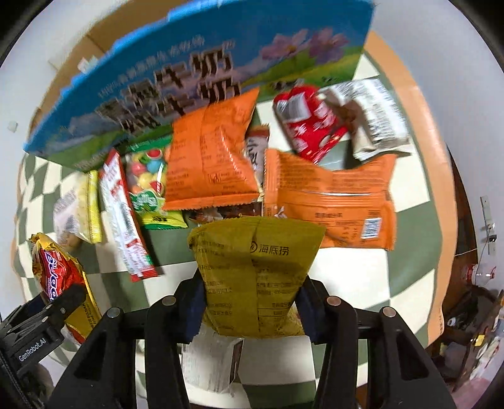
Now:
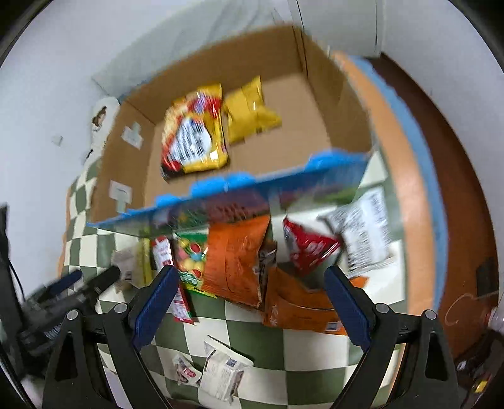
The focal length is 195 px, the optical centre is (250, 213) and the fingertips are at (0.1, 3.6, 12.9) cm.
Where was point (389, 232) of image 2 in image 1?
[400, 111]
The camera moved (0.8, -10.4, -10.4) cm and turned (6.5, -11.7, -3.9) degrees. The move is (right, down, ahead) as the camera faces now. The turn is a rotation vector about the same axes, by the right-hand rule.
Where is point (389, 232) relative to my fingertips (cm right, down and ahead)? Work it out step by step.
In image 1: (400, 111)
Lens distortion: too large to triangulate
Depth by eye: about 18.0 cm
Right of the camera: about 15.8 cm
Down from the camera: about 2.1 cm
From the fingertips = (right, down, depth) - fingertips = (15.8, 2.1, 18.0) - (0.1, 3.6, 12.9) = (15.7, -1.5, 5.1) cm
Is that point where the fingertips would close? no
